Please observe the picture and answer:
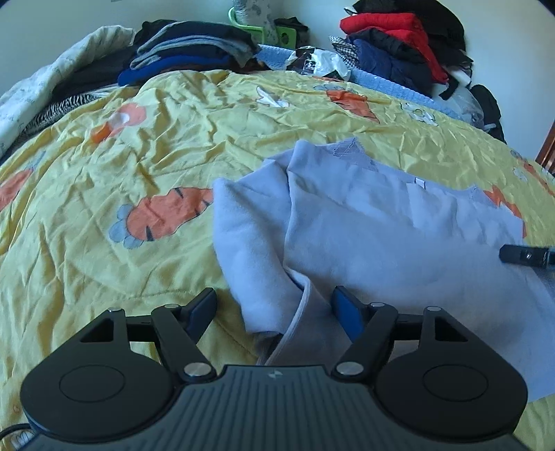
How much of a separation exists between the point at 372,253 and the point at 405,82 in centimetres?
138.2

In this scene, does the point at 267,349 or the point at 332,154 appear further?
the point at 332,154

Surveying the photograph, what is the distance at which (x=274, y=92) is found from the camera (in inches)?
16.24

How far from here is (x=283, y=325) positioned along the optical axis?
121mm

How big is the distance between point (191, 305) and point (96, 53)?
88.9 centimetres

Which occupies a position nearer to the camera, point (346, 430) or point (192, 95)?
point (346, 430)

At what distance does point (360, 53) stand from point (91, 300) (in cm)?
150.4

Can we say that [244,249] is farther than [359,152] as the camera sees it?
No

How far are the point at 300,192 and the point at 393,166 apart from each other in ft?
0.51

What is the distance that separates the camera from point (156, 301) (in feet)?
0.47

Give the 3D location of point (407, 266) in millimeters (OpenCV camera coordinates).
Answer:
(100, 27, 175)

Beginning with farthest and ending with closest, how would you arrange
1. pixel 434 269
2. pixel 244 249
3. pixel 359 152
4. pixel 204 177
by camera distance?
pixel 359 152 > pixel 204 177 > pixel 434 269 > pixel 244 249

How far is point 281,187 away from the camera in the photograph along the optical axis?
0.672 ft

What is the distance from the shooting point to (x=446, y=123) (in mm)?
466

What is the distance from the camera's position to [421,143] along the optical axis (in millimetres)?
336

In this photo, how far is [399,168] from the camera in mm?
281

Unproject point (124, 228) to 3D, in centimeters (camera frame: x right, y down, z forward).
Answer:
(-11.5, -0.2, 17.6)

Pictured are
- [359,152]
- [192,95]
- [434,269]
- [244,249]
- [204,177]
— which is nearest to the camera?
[244,249]

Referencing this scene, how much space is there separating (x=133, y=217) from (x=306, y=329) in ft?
0.51

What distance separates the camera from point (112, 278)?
14.8cm

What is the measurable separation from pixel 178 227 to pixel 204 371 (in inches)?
5.63

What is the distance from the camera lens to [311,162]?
0.24 metres

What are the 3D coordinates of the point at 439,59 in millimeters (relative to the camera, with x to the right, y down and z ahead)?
(978, -1016, 1048)
